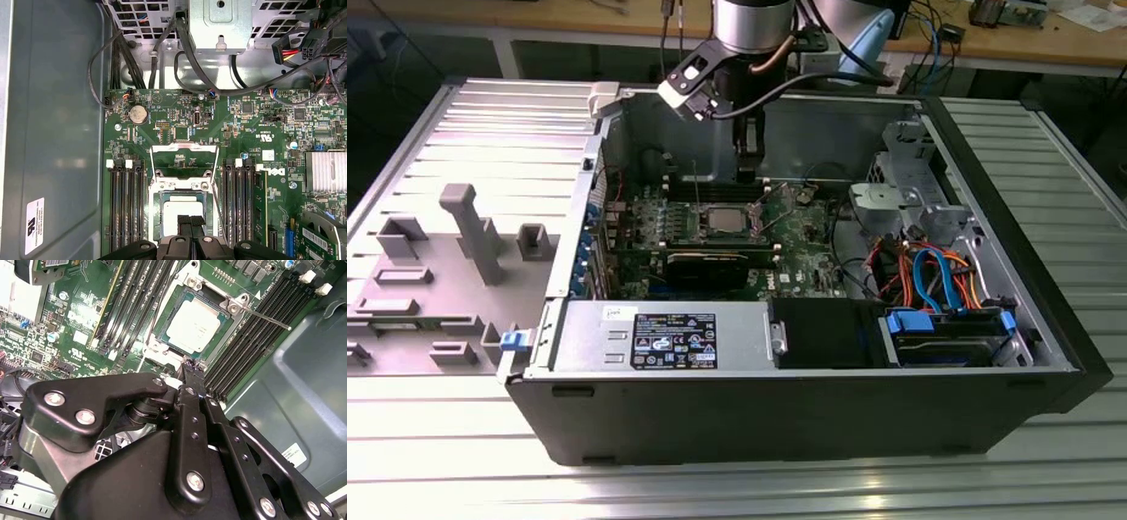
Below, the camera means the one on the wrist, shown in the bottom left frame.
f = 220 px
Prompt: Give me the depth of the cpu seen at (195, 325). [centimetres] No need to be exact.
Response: About 21 cm.

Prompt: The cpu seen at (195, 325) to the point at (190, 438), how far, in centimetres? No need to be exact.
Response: About 15 cm.

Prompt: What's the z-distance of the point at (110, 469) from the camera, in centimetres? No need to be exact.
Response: About 6 cm.

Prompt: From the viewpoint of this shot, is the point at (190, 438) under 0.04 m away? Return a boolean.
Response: False

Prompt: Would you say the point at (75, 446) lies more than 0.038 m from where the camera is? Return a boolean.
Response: True

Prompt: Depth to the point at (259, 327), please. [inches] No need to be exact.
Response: About 8 in.

